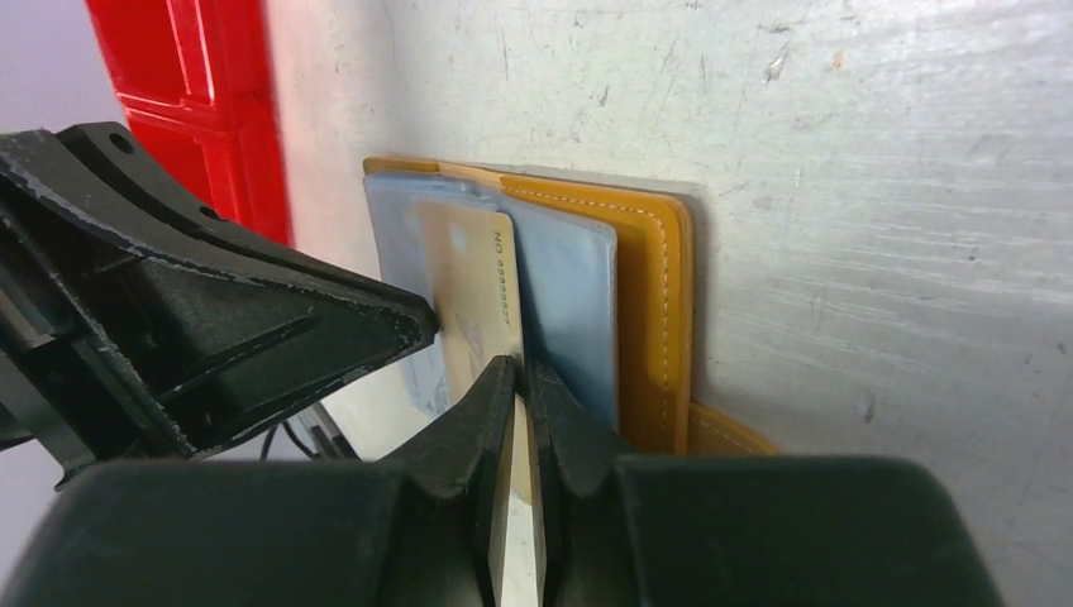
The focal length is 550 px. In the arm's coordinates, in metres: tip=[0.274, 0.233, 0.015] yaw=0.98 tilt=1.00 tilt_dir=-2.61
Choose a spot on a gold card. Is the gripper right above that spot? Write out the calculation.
Gold card: pixel (467, 234)
Where the gripper would land: (521, 369)
Error right in the image ≈ -0.026 m
Error up in the image ≈ 0.031 m
Image right, in the arm's axes = (cos(yaw), sin(yaw)) = (cos(0.98), sin(0.98)) = (0.557, 0.830)
Image up, in the arm's axes = (-sin(yaw), cos(yaw)) = (-0.830, 0.557)
Move = error right × image right + error up × image up = -0.026 × (0.557, 0.830) + 0.031 × (-0.830, 0.557) = (-0.040, -0.004) m
Target = tip + move = (0.274, 0.233) + (-0.040, -0.004) = (0.234, 0.229) m
Distance to move = √((-0.040)² + (-0.004)²) = 0.040 m
Lined up (within 0.02 m)? 0.040 ≥ 0.02, so no
